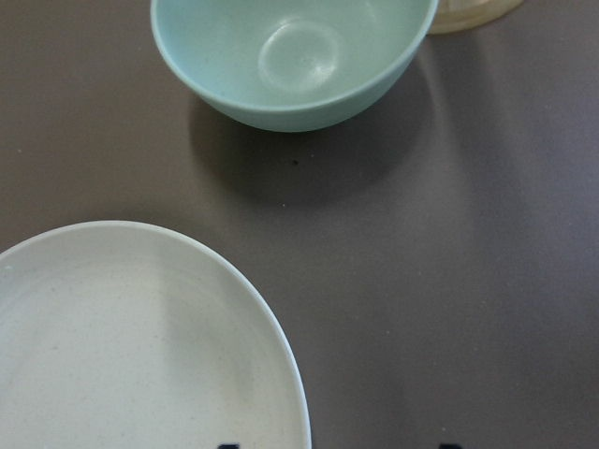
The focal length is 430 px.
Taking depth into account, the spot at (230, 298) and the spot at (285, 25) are 159 mm apart.
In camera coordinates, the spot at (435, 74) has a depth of 242 mm.
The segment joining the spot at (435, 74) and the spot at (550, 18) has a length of 73 mm.
